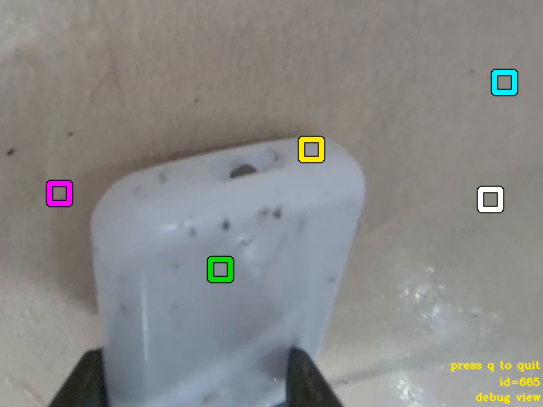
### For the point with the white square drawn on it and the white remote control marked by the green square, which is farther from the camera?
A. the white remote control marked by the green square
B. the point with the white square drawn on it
B

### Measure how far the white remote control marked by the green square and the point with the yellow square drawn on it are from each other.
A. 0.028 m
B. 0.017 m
A

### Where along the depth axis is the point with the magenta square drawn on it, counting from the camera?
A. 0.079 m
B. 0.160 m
A

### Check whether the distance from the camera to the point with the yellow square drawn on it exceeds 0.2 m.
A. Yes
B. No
B

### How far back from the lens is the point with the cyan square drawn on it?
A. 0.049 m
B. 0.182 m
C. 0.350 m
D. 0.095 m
D

